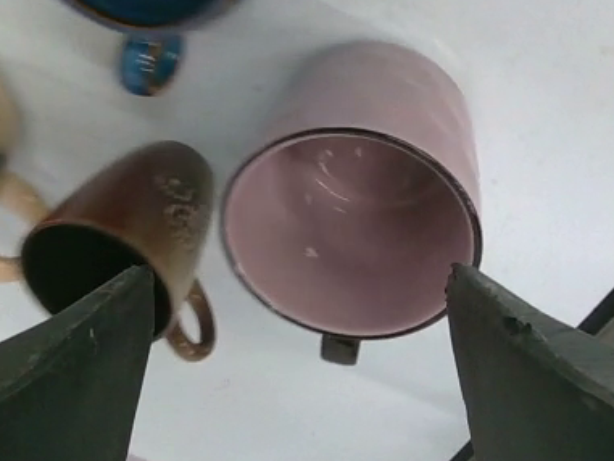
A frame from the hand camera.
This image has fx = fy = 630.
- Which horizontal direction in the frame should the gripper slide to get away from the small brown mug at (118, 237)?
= right
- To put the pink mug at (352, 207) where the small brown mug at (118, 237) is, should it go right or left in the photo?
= left
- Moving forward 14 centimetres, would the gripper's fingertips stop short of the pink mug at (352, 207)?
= No
